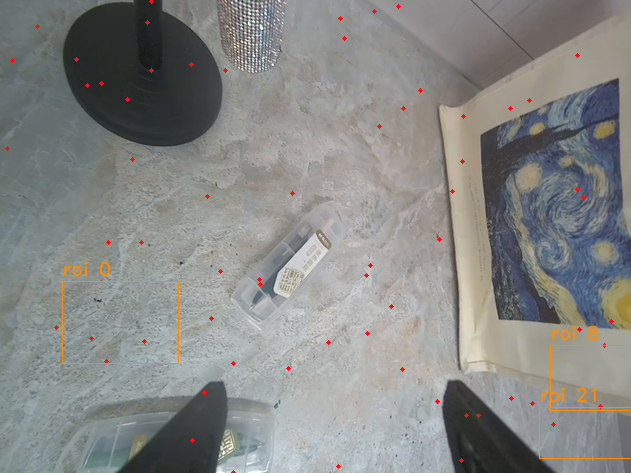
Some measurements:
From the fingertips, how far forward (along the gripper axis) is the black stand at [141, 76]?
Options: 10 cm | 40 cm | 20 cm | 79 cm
20 cm
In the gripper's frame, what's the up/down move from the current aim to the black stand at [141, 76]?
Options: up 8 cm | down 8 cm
up 8 cm
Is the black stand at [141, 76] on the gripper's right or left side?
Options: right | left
left
